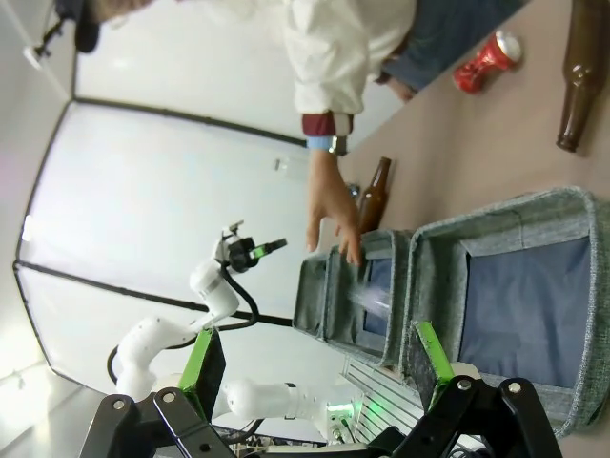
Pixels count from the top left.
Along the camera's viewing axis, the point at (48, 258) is 4.2ft out.
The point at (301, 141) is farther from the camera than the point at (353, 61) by 4.2ft.
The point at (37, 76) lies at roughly 3.6ft from the camera.
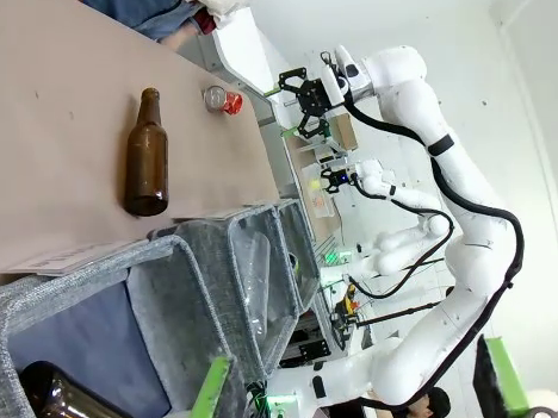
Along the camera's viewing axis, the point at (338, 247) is 8.9ft out.
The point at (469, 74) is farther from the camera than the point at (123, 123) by 9.0ft.
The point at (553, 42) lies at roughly 7.9ft from the camera.
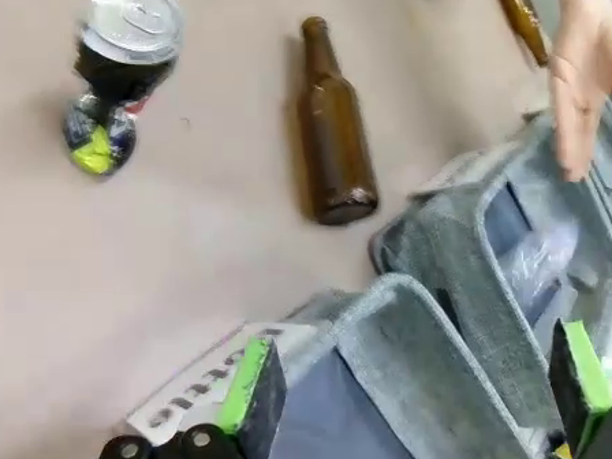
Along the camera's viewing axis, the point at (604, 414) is 0.3ft out.
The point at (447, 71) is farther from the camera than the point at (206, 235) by 0.8ft.
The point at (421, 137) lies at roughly 1.7ft from the camera.
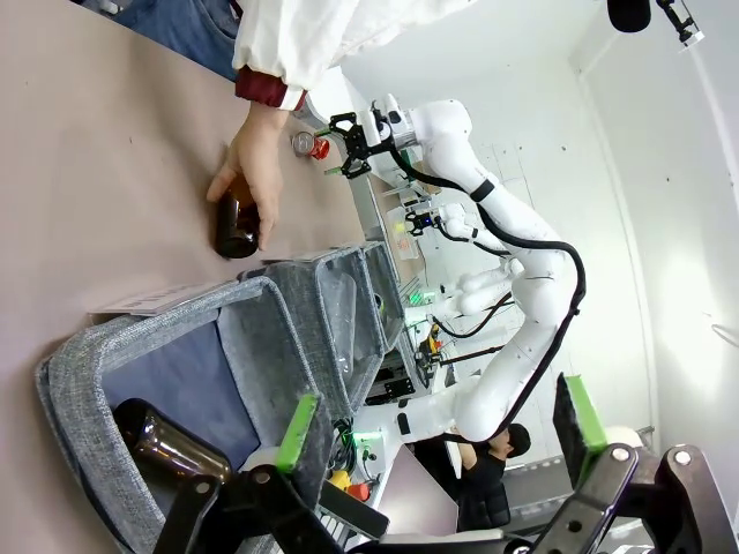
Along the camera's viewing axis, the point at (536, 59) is 10.0ft out.
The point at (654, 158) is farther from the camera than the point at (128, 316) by 6.8ft.
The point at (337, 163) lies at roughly 3.9ft from the camera.
